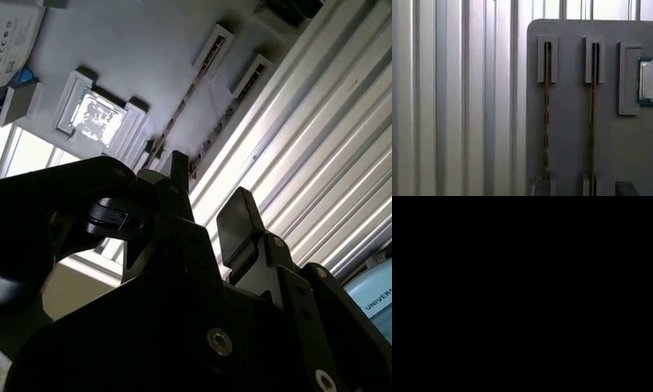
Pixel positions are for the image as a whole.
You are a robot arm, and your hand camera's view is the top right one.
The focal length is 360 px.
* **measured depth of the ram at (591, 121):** 29.1cm.
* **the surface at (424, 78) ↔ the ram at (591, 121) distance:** 14.0cm.
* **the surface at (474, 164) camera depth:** 31.0cm.
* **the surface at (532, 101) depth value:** 29.4cm.
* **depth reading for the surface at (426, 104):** 30.7cm.
